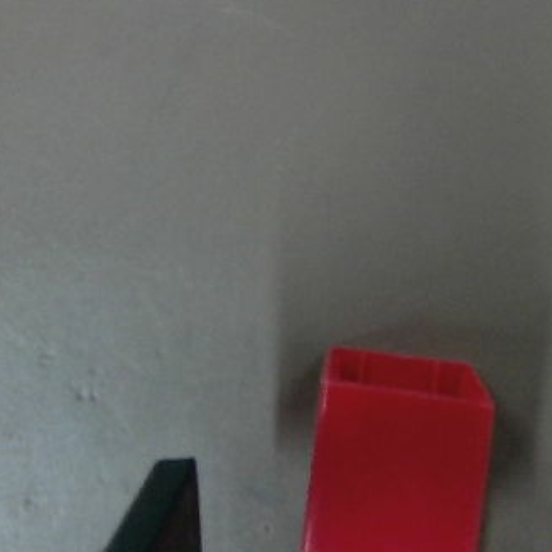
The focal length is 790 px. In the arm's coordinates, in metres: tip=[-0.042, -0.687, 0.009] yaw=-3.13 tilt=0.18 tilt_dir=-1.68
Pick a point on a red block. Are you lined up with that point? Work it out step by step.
Red block: at (399, 488)
Where the gripper would land: (432, 473)
Gap right in the image ≈ -0.008 m
Gap up in the image ≈ 0.003 m
Image right, in the arm's axes = (cos(yaw), sin(yaw)) = (cos(-3.13), sin(-3.13)) = (-1.000, -0.012)
Image up, in the arm's axes = (-sin(yaw), cos(yaw)) = (0.012, -1.000)
Move = gap right × image right + gap up × image up = -0.008 × (-1.000, -0.012) + 0.003 × (0.012, -1.000) = (0.008, -0.003) m
Target = tip + move = (-0.042, -0.687) + (0.008, -0.003) = (-0.034, -0.690) m
Length of the move = √(0.008² + (-0.003)²) = 0.009 m
Lined up (within 0.02 m)? 0.009 < 0.02, so yes
